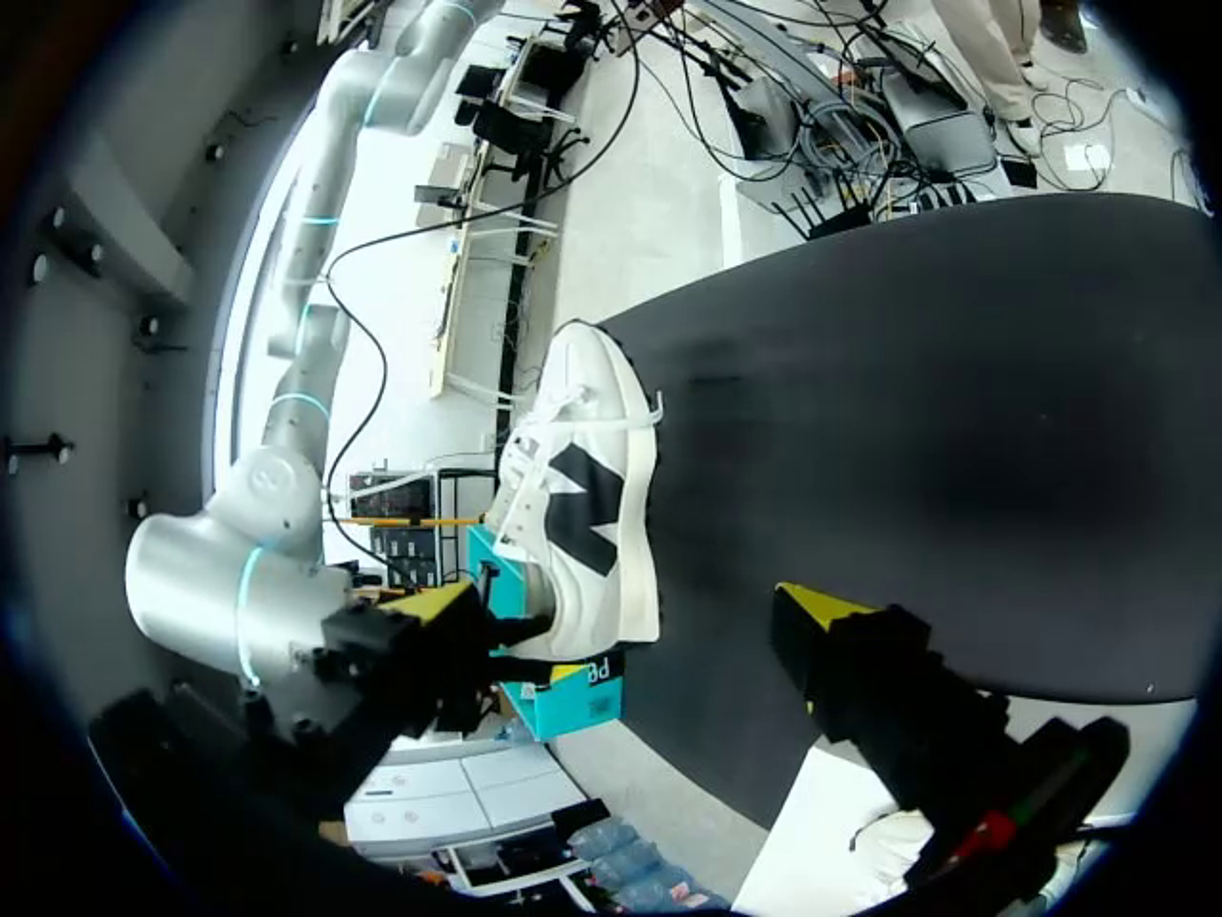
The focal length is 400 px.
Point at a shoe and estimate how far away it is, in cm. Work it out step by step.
Position in the image: (579, 459)
Edges: (499, 491), (648, 492)
Span in the image = √((648 − 499)² + (492 − 491)²) = 149 px
Actual span ≈ 11.9 cm
Distance = focal length × actual span / span in the image = 400 × 11.9 / 149 = 31.9 cm
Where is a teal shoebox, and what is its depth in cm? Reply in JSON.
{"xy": [583, 696], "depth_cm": 55.0}
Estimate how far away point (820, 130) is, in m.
0.741
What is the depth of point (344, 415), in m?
2.609
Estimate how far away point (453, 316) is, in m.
2.526
